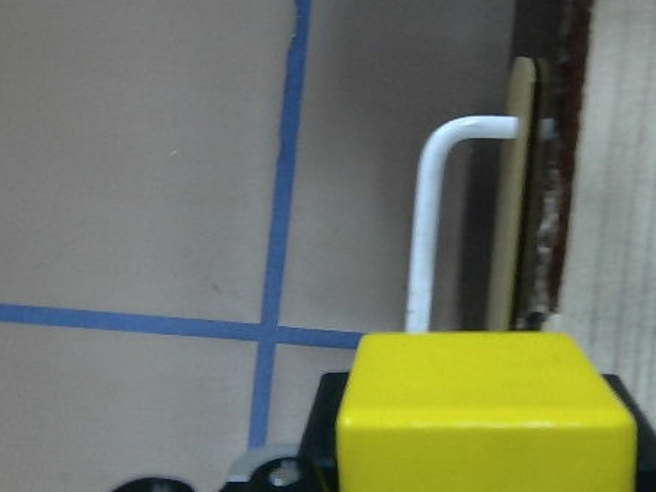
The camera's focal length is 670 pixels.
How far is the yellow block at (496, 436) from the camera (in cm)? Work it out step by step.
Actual size ~ 5.3 cm
Edge pixels: (338, 436), (634, 436)
Apparent size = 634 - 338 = 296 px
Distance from the camera = focal length * actual size / apparent size = 670 * 5.3 / 296 = 12.0 cm
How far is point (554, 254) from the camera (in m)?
0.229
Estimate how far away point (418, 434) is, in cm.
12.0
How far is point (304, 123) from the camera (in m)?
0.372
